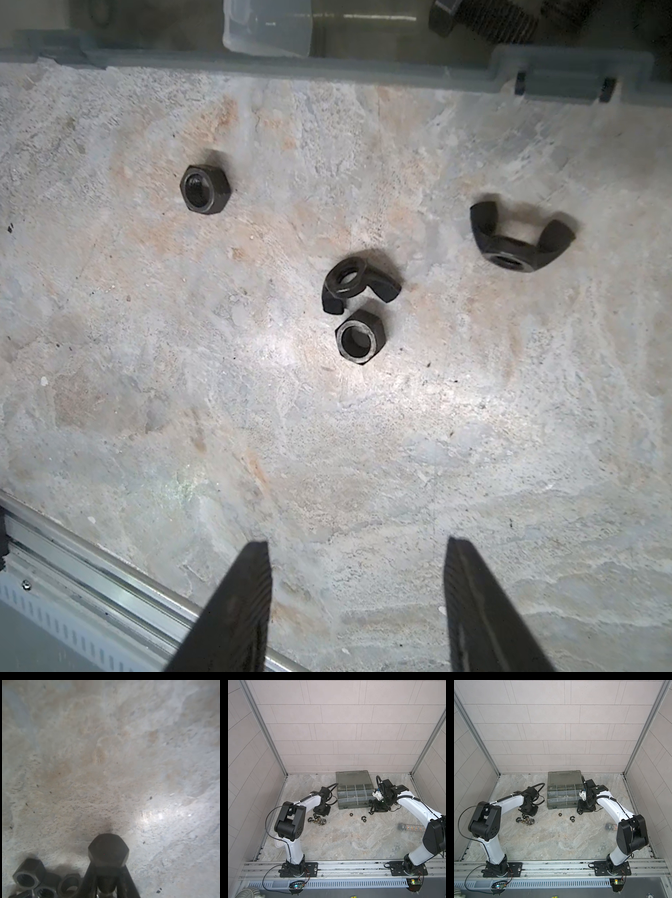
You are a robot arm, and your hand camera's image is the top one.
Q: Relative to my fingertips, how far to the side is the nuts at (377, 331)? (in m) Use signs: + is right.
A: +0.011
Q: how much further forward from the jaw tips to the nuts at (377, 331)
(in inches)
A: 4.6
